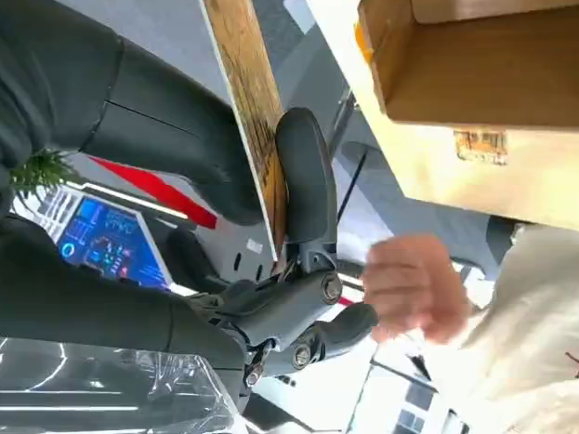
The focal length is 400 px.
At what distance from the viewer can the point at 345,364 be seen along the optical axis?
4.904 metres

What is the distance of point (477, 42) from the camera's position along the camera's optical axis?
0.196 metres

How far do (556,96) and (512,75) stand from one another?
0.022m

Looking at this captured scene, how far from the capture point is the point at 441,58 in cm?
20.3

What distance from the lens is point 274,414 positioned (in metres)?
4.618

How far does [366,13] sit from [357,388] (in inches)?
201.95

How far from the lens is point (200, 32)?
1805 millimetres

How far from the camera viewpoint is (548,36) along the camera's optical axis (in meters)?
0.178

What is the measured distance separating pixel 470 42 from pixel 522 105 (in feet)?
0.164

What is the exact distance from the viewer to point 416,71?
20.7 centimetres

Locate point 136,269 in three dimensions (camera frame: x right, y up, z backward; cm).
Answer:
(-225.1, -76.4, -590.0)

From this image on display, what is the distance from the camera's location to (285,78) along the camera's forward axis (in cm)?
126.0

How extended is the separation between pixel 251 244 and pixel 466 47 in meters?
0.981

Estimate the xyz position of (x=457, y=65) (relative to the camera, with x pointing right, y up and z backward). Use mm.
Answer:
(82, 74, -196)

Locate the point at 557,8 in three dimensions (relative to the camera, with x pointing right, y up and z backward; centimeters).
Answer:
(12.3, 9.6, -18.2)

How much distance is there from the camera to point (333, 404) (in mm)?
4663
